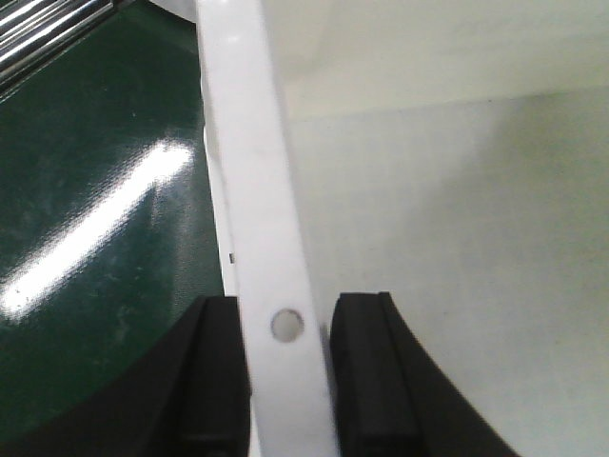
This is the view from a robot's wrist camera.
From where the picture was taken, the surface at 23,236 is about 39.2 centimetres away.
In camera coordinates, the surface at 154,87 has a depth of 44.8 centimetres.
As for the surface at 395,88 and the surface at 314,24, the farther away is the surface at 395,88.
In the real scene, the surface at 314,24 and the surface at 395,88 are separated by 10.0 centimetres, point to point.
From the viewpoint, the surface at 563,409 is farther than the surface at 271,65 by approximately 19.3 centimetres.
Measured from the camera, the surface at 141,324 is 37.5 centimetres away.
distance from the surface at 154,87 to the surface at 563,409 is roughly 41.6 centimetres
